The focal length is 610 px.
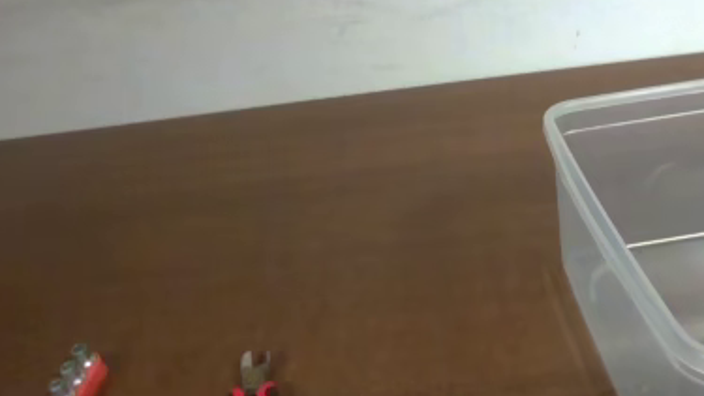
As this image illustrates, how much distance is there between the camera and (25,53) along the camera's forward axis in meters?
0.64

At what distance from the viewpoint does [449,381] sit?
0.30 meters

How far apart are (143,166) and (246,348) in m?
0.29

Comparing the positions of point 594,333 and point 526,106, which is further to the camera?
point 526,106

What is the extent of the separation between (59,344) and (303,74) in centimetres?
34.3

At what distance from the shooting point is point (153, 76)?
0.64 m

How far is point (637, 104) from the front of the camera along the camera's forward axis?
30.7 cm

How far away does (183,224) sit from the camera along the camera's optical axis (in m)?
0.48

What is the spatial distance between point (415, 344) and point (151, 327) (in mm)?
168

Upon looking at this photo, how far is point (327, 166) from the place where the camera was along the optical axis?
1.697 ft

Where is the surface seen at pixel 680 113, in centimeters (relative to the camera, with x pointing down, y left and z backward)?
(-4.6, -17.5, -30.9)

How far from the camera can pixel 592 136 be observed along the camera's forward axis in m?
0.32

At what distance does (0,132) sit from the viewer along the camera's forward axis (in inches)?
27.14

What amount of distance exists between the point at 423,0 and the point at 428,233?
10.41 inches

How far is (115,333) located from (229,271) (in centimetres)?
7.9

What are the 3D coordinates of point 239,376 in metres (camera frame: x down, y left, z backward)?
(0.097, 0.061, -0.335)

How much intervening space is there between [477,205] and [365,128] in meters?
0.17

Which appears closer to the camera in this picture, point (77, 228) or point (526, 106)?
point (77, 228)

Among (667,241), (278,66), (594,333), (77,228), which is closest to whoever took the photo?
(594,333)

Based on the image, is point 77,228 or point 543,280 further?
point 77,228

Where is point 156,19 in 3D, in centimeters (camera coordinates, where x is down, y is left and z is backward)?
(-16.7, 18.1, -60.9)

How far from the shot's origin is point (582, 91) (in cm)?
54.6

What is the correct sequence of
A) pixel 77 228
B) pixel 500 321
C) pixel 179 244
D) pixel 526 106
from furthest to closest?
pixel 526 106 > pixel 77 228 > pixel 179 244 > pixel 500 321
